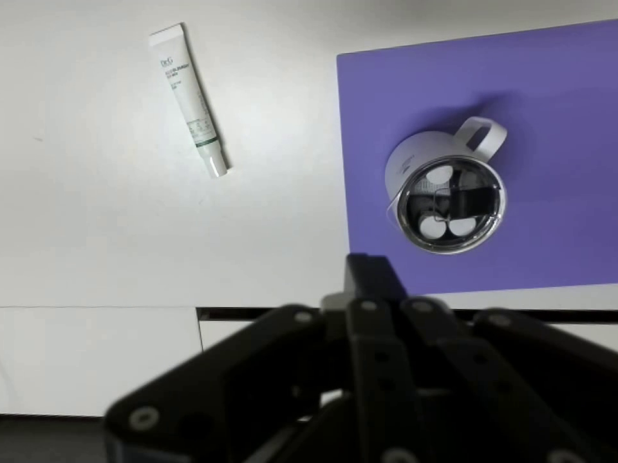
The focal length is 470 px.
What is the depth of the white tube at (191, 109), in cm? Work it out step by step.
Real size ~ 14.1 cm
Edge pixels: (165, 29), (213, 176)
Size in pixels = sqrt((213 - 165)**2 + (176 - 29)**2) = 155 px
Depth = focal length * real size / size in pixels = 470 * 14.1 / 155 = 42.8 cm
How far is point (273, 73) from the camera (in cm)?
44.4
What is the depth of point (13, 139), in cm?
49.5
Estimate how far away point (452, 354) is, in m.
0.10
